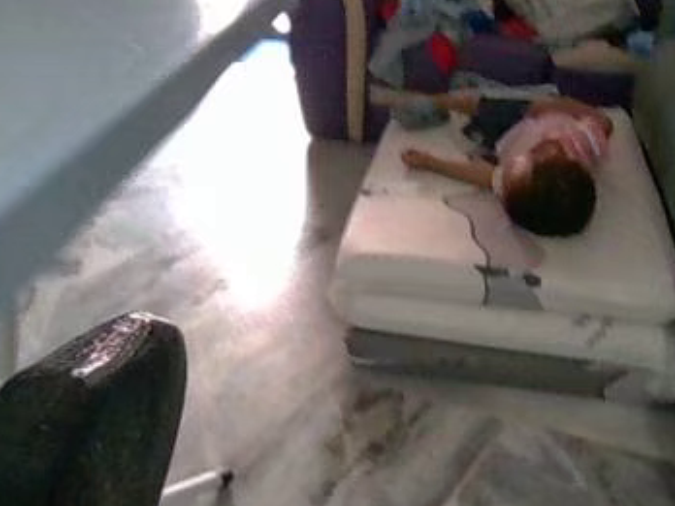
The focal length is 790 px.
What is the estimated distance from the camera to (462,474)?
1085mm

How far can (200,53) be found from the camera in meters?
0.540

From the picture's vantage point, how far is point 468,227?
4.191 feet

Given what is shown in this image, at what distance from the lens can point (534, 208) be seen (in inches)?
49.73

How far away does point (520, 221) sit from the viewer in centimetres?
127.9

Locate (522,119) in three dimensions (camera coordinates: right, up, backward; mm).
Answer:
(351, 252, -1491)

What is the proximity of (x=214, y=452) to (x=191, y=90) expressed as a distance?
72.8 cm

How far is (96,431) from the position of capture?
0.073m

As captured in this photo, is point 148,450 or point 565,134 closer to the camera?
point 148,450

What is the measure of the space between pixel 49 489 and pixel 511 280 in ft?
3.741

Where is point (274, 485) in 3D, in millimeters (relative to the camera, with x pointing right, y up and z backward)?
(-86, -320, -1071)

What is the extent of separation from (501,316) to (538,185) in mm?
232

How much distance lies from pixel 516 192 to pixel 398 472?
0.497m

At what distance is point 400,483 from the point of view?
3.516 feet

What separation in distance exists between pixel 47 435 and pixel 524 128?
1444 mm

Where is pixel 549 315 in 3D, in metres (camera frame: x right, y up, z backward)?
(0.321, -0.094, -1.174)

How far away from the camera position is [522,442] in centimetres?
113.7

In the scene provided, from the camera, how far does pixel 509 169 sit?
1336 millimetres

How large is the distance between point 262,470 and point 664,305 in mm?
629
